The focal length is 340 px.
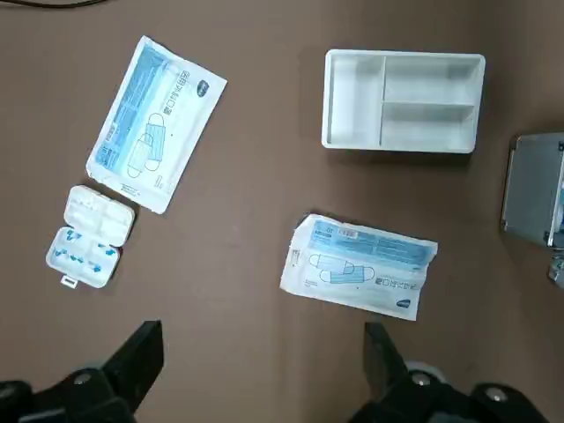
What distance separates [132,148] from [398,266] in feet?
1.584

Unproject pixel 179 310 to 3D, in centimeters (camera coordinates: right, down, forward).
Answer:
(-18.7, 17.0, 61.3)

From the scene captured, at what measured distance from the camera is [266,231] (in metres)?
0.585

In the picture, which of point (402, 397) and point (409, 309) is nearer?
point (402, 397)

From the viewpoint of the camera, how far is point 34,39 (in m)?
0.539

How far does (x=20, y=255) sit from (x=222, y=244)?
36.2 centimetres

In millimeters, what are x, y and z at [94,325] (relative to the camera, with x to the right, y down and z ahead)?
(-346, 200, 621)

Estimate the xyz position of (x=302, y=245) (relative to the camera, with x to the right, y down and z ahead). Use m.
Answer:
(0.032, 0.049, 0.576)

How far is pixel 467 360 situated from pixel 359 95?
1.673 feet

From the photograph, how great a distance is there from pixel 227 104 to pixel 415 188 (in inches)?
13.27

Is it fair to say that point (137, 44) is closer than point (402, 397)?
No

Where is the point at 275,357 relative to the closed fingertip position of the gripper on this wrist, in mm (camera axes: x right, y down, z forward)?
(-7, 208, 469)

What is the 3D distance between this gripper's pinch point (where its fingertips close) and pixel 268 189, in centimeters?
42.8

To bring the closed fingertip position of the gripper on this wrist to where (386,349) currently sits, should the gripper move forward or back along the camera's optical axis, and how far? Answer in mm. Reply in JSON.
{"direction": "back", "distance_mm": 42}

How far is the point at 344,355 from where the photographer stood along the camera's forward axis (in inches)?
24.47

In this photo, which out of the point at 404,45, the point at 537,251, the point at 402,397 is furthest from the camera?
the point at 537,251

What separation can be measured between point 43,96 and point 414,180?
0.624 meters

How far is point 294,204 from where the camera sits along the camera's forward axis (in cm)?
57.6

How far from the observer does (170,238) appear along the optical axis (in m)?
0.590

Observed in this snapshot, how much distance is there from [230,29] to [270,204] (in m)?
0.283

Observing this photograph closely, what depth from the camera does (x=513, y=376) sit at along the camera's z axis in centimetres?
62.2

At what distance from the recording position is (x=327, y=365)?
62.5cm

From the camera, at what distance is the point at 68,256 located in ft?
1.930

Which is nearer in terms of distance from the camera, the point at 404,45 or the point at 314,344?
the point at 404,45

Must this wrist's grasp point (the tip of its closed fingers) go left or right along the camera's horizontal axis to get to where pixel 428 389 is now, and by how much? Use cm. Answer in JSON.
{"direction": "right", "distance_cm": 4.7}

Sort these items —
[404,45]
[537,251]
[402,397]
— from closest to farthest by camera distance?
[402,397] < [404,45] < [537,251]

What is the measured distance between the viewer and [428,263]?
58.4cm
